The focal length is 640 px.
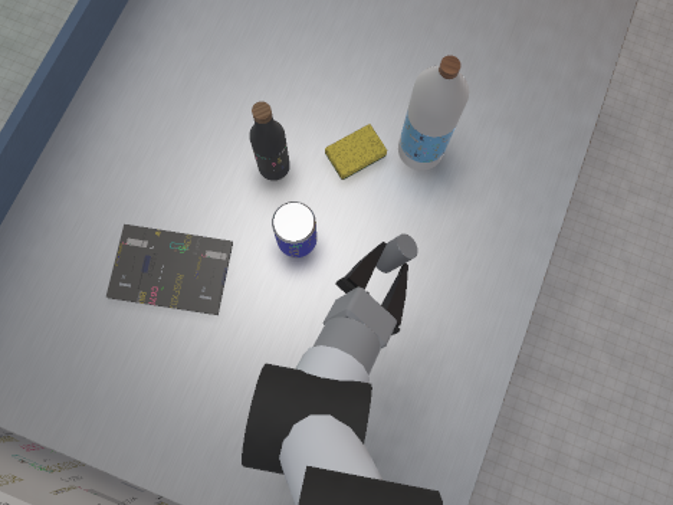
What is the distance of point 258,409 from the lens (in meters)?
0.59

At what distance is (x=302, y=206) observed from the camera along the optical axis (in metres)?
1.07

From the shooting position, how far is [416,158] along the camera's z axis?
1.16 m

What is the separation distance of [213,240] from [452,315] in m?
0.45

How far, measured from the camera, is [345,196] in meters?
1.20

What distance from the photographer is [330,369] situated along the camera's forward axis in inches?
25.02

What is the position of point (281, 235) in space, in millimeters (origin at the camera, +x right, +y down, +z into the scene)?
(-92, -28, 1061)

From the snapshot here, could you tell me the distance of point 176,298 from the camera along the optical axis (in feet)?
3.73

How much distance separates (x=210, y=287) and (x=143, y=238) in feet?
0.51

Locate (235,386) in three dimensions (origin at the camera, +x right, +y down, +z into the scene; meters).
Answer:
(-0.175, 0.232, 1.110)

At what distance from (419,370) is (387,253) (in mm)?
392

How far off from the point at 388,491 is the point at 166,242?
78.0cm

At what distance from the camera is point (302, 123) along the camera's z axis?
1.23m

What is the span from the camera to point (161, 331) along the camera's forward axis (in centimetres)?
113.1

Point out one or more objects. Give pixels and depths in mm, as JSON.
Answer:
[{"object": "bottle", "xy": [433, 114], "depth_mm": 982}, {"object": "sponge", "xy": [355, 151], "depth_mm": 1187}, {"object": "can", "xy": [295, 229], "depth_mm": 1064}, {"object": "book", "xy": [170, 269], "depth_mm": 1148}]
